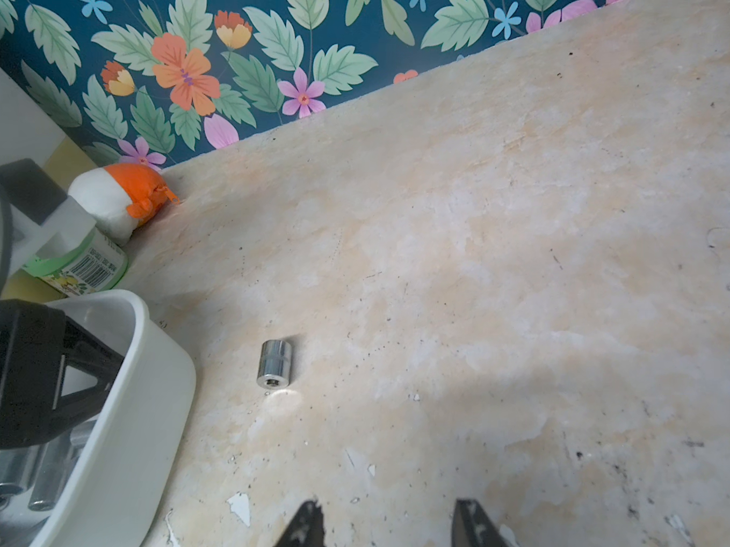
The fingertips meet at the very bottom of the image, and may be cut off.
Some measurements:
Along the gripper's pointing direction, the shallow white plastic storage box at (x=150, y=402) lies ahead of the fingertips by 10.1 cm.
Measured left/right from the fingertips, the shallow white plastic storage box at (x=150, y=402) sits 13.1 cm left.
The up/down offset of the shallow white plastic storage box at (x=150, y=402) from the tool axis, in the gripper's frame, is 4.6 cm down.
